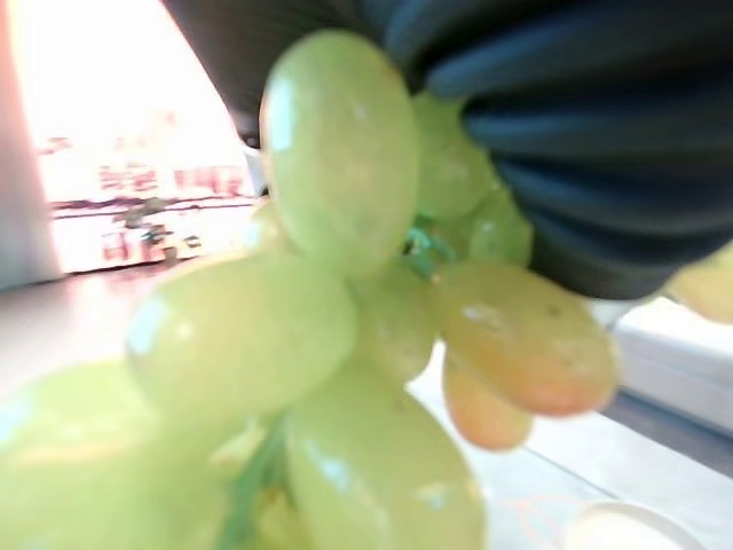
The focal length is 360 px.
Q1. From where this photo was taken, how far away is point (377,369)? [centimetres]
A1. I'd estimate 6.5 centimetres.

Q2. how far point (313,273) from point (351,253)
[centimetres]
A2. It comes to 0.8 centimetres.

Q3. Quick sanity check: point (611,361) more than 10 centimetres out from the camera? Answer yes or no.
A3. No

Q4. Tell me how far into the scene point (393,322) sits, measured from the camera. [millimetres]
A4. The camera is 70 millimetres from point (393,322).

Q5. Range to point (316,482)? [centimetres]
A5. It's roughly 5.0 centimetres from the lens.

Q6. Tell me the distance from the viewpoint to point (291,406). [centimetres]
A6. 5.5 centimetres or so.

